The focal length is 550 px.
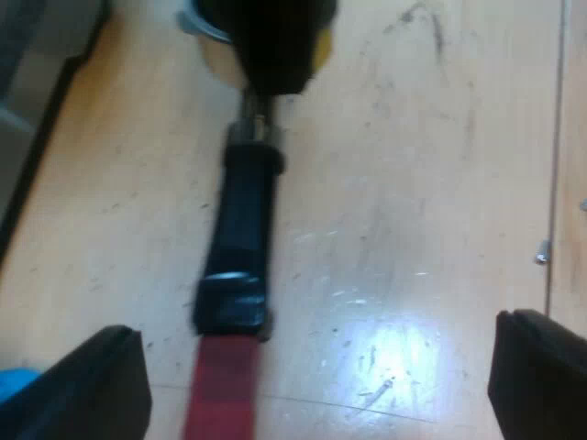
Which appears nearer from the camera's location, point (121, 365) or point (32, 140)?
point (121, 365)

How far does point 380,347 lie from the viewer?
0.270 meters

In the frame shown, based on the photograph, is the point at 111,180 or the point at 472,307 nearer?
the point at 472,307

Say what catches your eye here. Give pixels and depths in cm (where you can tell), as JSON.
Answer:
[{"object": "table", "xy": [413, 183], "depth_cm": 29.8}, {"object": "red-ended handle", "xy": [243, 229]}]

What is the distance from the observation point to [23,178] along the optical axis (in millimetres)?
308

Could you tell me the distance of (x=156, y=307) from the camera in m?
0.285

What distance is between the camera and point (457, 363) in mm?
265

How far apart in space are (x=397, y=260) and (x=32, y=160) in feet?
0.685

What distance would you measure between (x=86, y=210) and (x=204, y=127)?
3.12 inches

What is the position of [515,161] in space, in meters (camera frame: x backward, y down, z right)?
(-0.298, -0.039, 0.114)

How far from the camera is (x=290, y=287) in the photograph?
283 millimetres

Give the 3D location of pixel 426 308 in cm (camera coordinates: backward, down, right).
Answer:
(-27.5, 3.7, 6.2)

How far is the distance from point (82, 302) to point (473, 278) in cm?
19.9

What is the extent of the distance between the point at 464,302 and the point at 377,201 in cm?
6.8

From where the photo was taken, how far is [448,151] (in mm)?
303

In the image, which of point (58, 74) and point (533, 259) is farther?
point (58, 74)

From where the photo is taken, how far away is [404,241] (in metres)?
0.288

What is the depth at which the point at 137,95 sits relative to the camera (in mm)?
330
